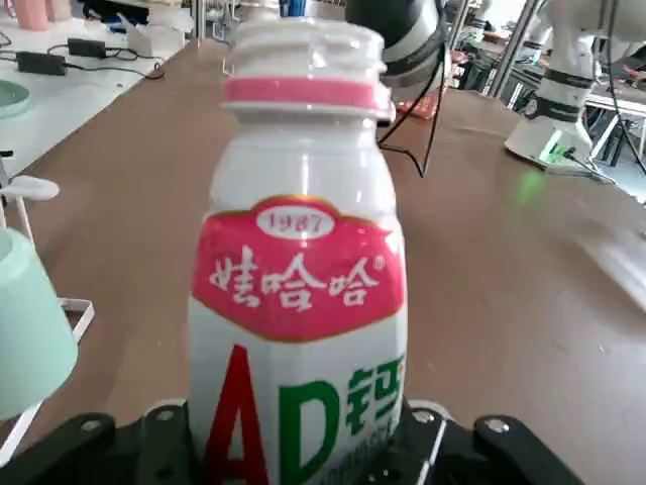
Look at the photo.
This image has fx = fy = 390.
Give me the range from the camera to the bottle at x=297, y=305. -> 78 millimetres
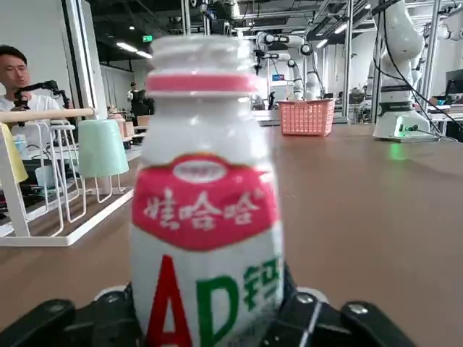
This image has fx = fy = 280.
Give me the range from the camera to the red label at x=201, y=202. -> 78 millimetres
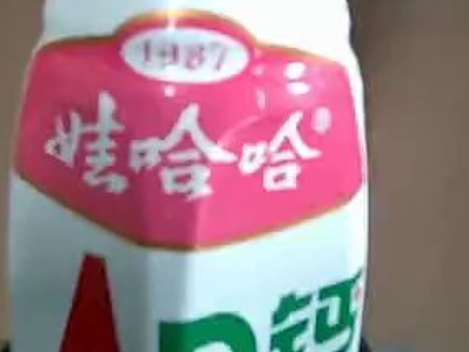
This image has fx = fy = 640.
Give me the range from the camera to the red label at x=188, y=135. -> 74 millimetres
